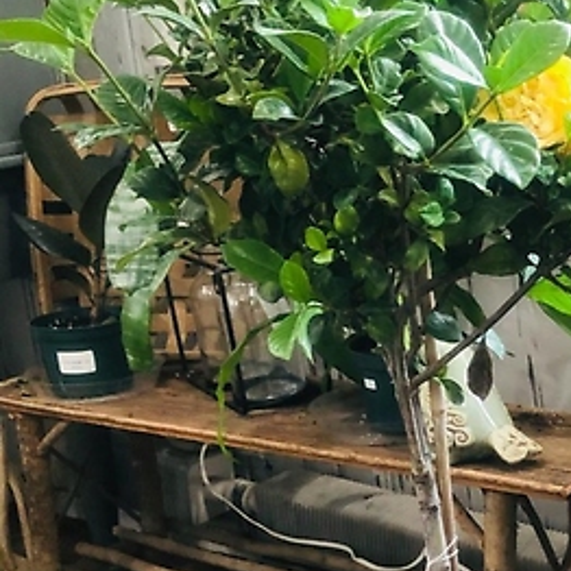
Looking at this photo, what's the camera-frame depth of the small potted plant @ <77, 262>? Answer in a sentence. From the viewpoint of this photo, the small potted plant @ <77, 262> is 2.32 m away.
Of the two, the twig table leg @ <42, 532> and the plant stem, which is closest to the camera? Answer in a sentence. Of the plant stem and the twig table leg @ <42, 532>, the one nearer the lens is the plant stem.
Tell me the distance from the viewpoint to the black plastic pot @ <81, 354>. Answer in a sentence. The picture puts the black plastic pot @ <81, 354> at a depth of 2.28 m.
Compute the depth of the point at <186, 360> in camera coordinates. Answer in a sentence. Along the camera's viewing axis, the point at <186, 360> is 2.38 m out.
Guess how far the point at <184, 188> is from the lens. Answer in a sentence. Along the camera's viewing axis, the point at <184, 188> is 1.45 m out.
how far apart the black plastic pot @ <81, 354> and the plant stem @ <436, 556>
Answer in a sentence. The black plastic pot @ <81, 354> and the plant stem @ <436, 556> sit about 0.87 m from each other.
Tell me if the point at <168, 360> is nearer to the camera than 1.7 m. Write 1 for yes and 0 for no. 0
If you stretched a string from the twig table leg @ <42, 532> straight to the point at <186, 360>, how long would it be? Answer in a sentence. The vector from the twig table leg @ <42, 532> to the point at <186, 360> has a length of 0.31 m.
